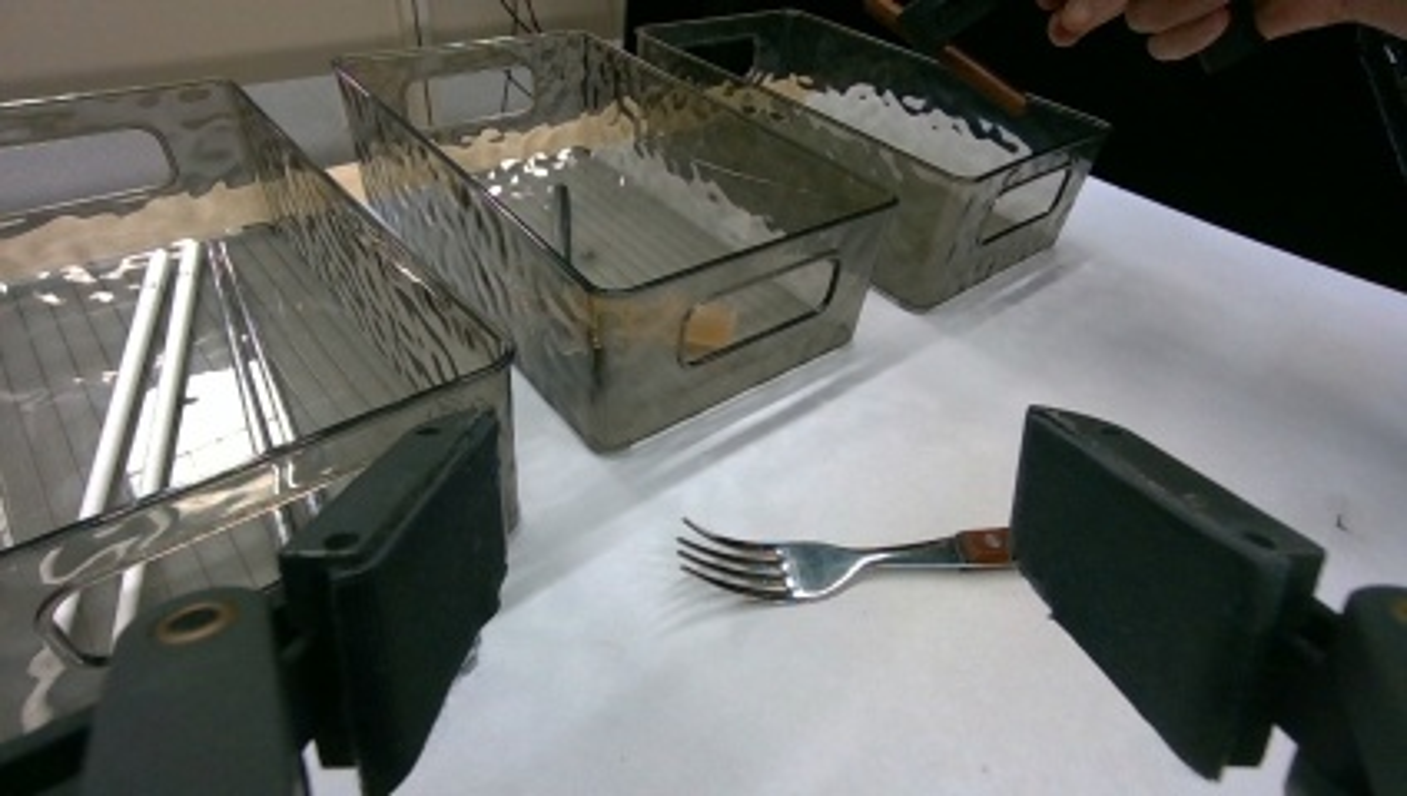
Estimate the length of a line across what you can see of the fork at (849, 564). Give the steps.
Actual span: about 11.3 cm
Opposite edges: (684, 559), (999, 569)
Apparent span = sqrt((999 - 684)^2 + (569 - 559)^2) = 315 px
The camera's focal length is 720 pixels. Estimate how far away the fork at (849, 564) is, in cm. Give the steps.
Distance from the camera = focal length * actual span / apparent span = 720 * 11.3 / 315 = 25.8 cm
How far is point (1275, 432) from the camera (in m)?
0.34
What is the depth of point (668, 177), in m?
0.43
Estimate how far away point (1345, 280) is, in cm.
46.6
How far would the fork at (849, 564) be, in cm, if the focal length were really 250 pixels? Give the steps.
Distance from the camera = focal length * actual span / apparent span = 250 * 11.3 / 315 = 9.0 cm
